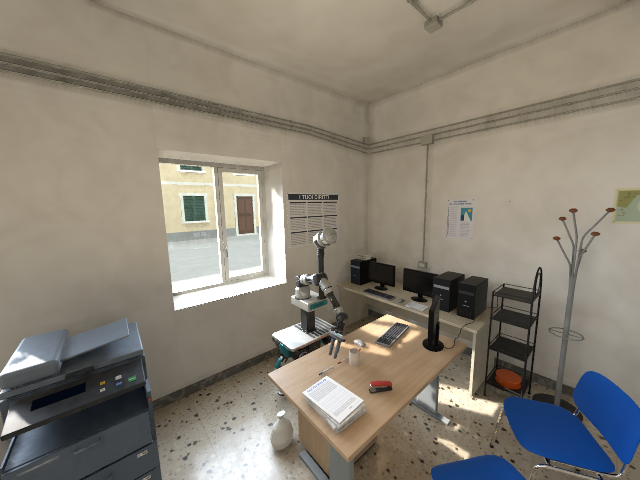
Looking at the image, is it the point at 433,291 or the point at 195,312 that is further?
the point at 433,291

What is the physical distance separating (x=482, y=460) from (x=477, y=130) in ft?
9.56

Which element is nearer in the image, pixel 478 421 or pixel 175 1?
pixel 175 1

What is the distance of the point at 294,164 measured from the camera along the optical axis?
3.08 meters

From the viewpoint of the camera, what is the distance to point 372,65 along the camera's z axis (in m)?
2.75

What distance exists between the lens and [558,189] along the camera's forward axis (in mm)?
2329

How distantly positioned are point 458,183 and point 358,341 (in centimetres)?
222.3

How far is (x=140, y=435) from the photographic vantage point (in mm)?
1507

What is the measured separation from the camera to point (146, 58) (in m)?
2.06

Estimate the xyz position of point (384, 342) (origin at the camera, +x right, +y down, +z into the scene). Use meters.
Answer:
(0.530, 0.842, 2.050)

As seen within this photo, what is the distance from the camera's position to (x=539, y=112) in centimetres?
237.3

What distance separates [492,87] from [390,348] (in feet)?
9.34

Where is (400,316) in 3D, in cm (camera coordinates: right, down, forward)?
(122.6, 116.6, 380.1)

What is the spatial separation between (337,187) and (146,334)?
276.7 cm

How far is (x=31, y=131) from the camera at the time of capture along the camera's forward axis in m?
1.70

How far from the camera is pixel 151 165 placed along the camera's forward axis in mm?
2150

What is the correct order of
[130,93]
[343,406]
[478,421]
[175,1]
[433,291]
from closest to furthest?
[343,406]
[175,1]
[130,93]
[478,421]
[433,291]

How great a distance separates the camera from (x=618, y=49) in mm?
1982

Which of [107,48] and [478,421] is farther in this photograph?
[478,421]

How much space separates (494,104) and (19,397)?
4.27 metres

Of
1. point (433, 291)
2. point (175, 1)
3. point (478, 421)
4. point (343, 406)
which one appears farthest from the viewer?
point (433, 291)

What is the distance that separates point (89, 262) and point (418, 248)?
3.51m

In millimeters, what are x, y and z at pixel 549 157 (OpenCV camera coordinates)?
(2164, -778, 2353)
